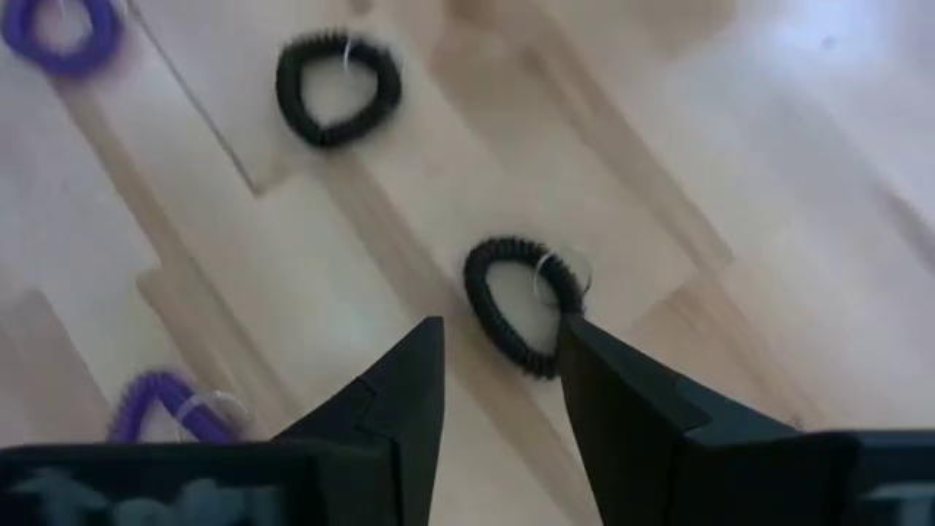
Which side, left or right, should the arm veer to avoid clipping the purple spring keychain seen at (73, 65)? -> right
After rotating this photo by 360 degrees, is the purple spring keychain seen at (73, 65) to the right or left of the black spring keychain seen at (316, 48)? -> left
